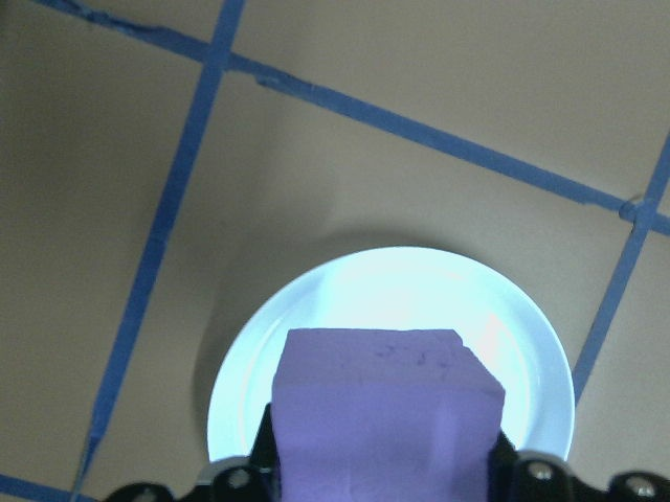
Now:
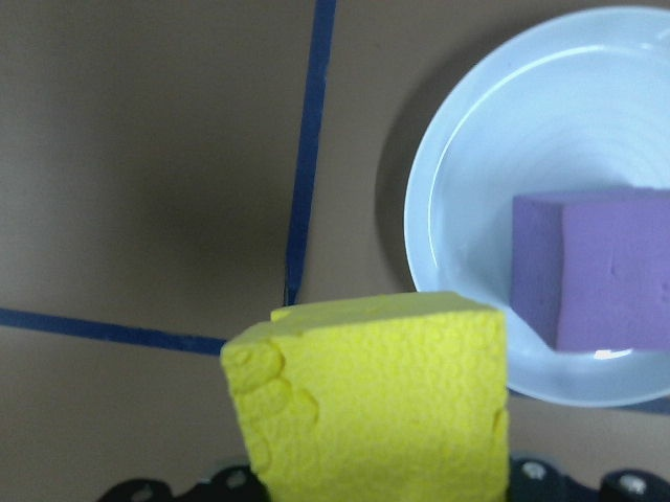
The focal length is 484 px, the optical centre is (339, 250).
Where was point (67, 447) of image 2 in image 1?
out of view
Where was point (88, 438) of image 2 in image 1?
out of view
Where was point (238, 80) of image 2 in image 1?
[75, 232]
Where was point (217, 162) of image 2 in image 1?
[37, 307]
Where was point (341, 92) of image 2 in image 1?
[181, 265]
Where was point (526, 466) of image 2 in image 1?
on the gripper
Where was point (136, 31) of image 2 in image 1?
out of view
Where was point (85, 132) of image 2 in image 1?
out of view
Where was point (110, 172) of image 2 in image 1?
out of view
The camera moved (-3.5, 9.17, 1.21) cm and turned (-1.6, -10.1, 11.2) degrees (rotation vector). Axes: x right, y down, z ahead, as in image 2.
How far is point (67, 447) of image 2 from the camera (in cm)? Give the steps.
Same point in image 1: out of view, so can't triangulate
Estimated depth ≈ 28.0 cm
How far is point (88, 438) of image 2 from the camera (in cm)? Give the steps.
Same point in image 1: out of view, so can't triangulate
Estimated depth ≈ 27.8 cm
